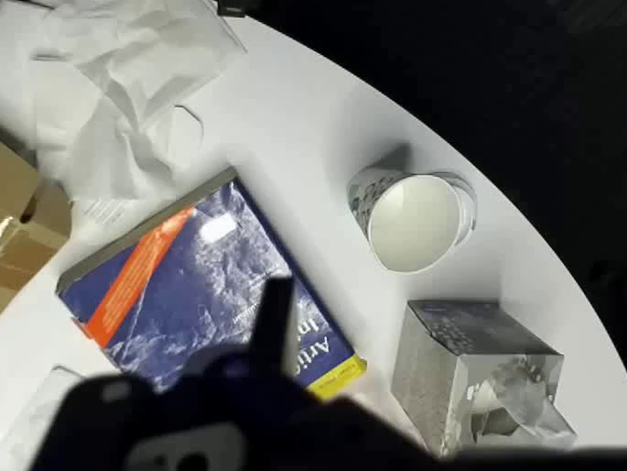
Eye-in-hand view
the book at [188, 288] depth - 60.5 centimeters.
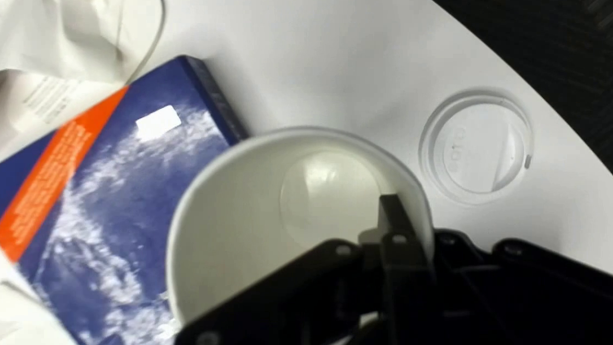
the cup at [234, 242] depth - 18.6 centimeters.
